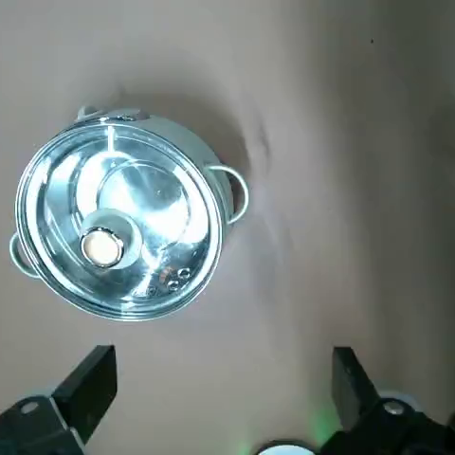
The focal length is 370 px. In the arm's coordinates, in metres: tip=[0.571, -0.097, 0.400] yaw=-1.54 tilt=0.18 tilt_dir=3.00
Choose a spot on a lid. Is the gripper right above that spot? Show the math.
Lid: pixel (118, 222)
Spot straight below the gripper: (253, 185)
Gap right in the picture ≈ -0.141 m
Gap up in the picture ≈ -0.012 m
Picture right, in the arm's axes = (cos(yaw), sin(yaw)) = (cos(-1.54), sin(-1.54)) = (0.031, -1.000)
Picture up, in the arm's axes = (-sin(yaw), cos(yaw)) = (1.000, 0.031)
Move = gap right · picture right + gap up · picture up = -0.141 · (0.031, -1.000) + (-0.012) · (1.000, 0.031) = (-0.016, 0.141) m
Goal = tip + move = (0.571, -0.097) + (-0.016, 0.141) = (0.555, 0.044) m
Length of the move = √((-0.016)² + 0.141²) = 0.142 m
Lined up (within 0.02 m)? 0.142 ≥ 0.02, so no
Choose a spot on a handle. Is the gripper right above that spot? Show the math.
Handle: pixel (213, 168)
Spot straight below the gripper: (253, 185)
Gap right in the picture ≈ -0.046 m
Gap up in the picture ≈ 0.037 m
Picture right, in the arm's axes = (cos(yaw), sin(yaw)) = (cos(-1.54), sin(-1.54)) = (0.031, -1.000)
Picture up, in the arm's axes = (-sin(yaw), cos(yaw)) = (1.000, 0.031)
Move = gap right · picture right + gap up · picture up = -0.046 · (0.031, -1.000) + 0.037 · (1.000, 0.031) = (0.036, 0.047) m
Goal = tip + move = (0.571, -0.097) + (0.036, 0.047) = (0.607, -0.050) m
Length of the move = √(0.036² + 0.047²) = 0.059 m
Lined up (within 0.02 m)? 0.059 ≥ 0.02, so no
